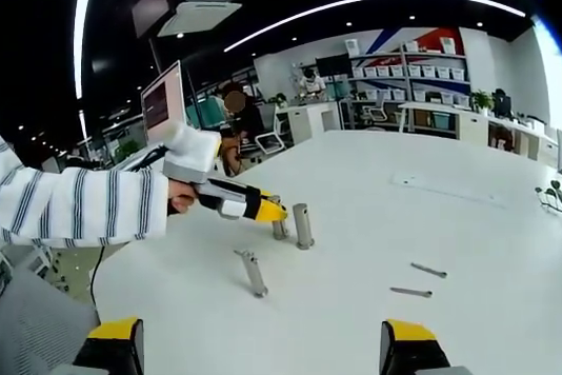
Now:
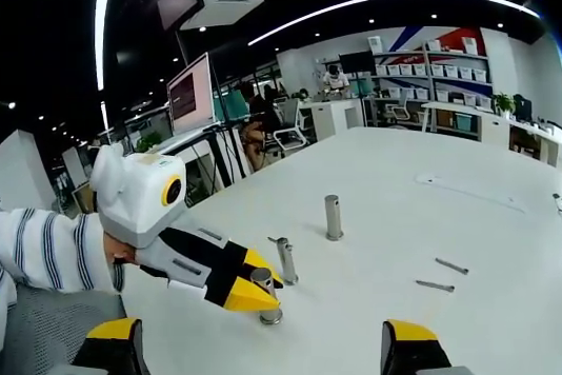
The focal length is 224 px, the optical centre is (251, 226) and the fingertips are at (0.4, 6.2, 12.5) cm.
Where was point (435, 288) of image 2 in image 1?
[411, 294]
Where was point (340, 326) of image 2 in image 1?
[311, 338]
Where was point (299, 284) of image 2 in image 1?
[268, 297]
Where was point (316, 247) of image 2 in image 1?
[286, 256]
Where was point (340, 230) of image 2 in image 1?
[311, 238]
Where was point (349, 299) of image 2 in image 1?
[320, 310]
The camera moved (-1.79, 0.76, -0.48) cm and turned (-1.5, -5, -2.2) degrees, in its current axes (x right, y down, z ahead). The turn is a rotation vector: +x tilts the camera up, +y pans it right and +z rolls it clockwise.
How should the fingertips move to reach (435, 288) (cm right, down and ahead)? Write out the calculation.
Match in image 1: (411, 294)
Lens distortion: significant, but it mostly cancels in the depth
Corrected for the turn = (411, 294) rotated by (1.5, 5, 2.2) degrees = (438, 299)
Parallax in y = 299 − 288 = 11 px
Pixels from centre = 299 − 226 = 73 px
Depth = (focal length × move down − pixels from centre × move ahead) / parallax = (224 × 0.76 − 73 × (-0.48)) / 11 = (170.24 − (-35.04)) / 11 = 205.28 / 11 = 18.7 cm
Right of the camera ≈ 21.3 cm
Down from the camera ≈ 7.2 cm
Offset = (right, down, depth) − fingertips = (21.3, 7.2, 18.7) − (0.4, 6.2, 12.5) = (20.9, 1.0, 6.2) cm
Is that point where the fingertips would close? no
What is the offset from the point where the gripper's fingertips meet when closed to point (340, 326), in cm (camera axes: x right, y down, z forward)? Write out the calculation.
Match in image 1: (311, 338)
Lens distortion: too large to triangulate
Depth by eye ≈ 19.5 cm
Right of the camera ≈ 8.9 cm
Down from the camera ≈ 9.9 cm
Offset = (right, down, depth) − fingertips = (8.9, 9.9, 19.5) − (0.4, 6.2, 12.5) = (8.5, 3.7, 7.0) cm
Is that point where the fingertips would close? no
